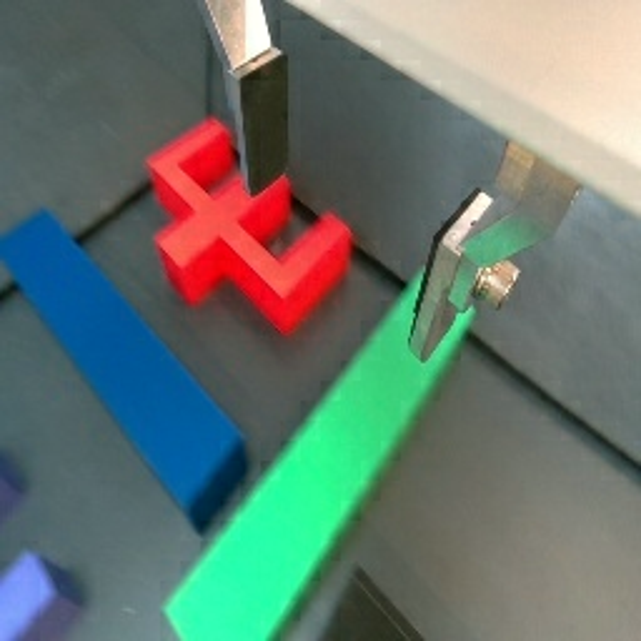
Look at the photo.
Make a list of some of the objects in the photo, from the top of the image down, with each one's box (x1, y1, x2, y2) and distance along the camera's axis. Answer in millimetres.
1. red plastic block: [148, 120, 351, 333], 274 mm
2. blue rectangular block: [0, 210, 245, 528], 192 mm
3. green rectangular block: [165, 278, 473, 641], 165 mm
4. purple block: [0, 553, 80, 641], 166 mm

